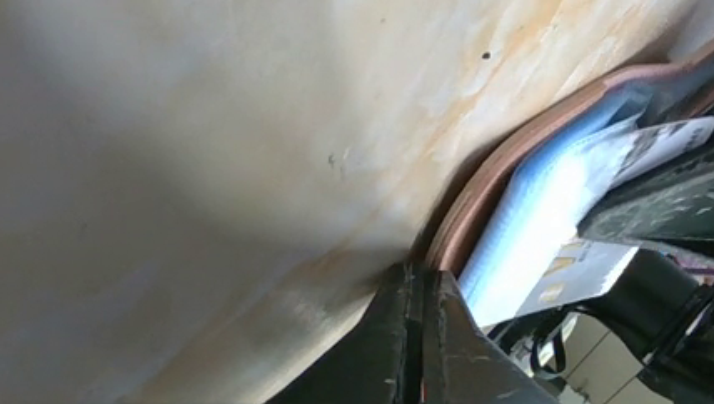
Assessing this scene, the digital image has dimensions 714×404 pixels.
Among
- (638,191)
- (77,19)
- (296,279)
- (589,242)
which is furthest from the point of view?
(589,242)

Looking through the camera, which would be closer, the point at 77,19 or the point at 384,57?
the point at 77,19

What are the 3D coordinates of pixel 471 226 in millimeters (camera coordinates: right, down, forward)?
(24, 5, 147)

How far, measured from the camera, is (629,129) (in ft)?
0.57

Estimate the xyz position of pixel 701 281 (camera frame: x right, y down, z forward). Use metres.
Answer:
(0.227, 0.052, 0.457)

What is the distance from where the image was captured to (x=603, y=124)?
0.522ft

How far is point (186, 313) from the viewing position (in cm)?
8.9

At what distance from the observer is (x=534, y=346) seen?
1.449ft

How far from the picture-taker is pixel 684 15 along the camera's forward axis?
192mm

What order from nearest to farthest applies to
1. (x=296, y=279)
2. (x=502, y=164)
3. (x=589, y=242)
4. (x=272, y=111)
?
(x=272, y=111) < (x=296, y=279) < (x=502, y=164) < (x=589, y=242)

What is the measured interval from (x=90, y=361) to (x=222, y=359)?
0.03 m

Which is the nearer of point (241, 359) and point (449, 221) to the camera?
point (241, 359)

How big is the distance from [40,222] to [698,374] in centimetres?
43.4

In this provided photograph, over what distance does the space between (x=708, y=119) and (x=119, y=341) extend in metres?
0.17

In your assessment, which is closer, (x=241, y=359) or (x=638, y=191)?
(x=241, y=359)

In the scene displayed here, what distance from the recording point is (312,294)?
119mm

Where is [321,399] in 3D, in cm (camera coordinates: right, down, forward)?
(-0.4, 2.2, 8.1)

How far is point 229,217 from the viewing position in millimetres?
80

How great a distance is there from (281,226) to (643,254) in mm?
410

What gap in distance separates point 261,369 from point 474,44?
0.218 feet

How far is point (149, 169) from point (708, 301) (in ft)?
1.48

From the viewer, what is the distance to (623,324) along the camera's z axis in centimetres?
44.9

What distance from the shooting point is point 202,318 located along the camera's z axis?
9.3 cm
